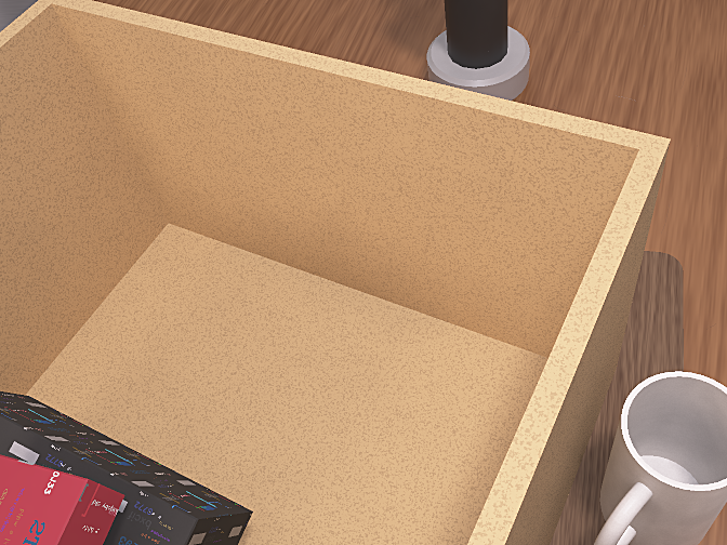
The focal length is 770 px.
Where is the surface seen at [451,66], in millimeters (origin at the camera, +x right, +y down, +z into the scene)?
(81, -188, 703)

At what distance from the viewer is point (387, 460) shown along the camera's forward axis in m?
0.515

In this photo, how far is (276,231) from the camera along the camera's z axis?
594 millimetres

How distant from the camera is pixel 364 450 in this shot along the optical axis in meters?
0.522

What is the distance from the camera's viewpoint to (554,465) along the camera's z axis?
1.102 ft

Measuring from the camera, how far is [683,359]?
530 millimetres

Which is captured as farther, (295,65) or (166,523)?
(295,65)

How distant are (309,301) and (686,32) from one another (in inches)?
18.07

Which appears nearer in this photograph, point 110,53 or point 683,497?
point 683,497

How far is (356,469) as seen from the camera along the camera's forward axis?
51.5 centimetres

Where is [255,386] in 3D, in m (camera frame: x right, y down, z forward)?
(-0.078, 0.083, 0.564)

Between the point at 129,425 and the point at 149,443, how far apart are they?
0.077 feet

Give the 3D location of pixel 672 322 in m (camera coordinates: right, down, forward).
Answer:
(0.223, 0.036, 0.549)

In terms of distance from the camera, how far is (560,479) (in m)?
0.392

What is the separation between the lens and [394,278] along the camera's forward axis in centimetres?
56.2

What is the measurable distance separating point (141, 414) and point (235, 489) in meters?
0.097

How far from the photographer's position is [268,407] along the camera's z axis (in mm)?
553

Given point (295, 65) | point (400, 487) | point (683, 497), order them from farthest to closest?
point (400, 487) > point (295, 65) > point (683, 497)

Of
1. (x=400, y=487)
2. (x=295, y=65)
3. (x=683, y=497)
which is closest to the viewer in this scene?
(x=683, y=497)

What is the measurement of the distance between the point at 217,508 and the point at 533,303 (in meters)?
0.231

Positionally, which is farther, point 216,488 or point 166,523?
point 216,488

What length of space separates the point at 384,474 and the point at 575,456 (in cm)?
13.4

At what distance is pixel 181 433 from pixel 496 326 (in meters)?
0.235
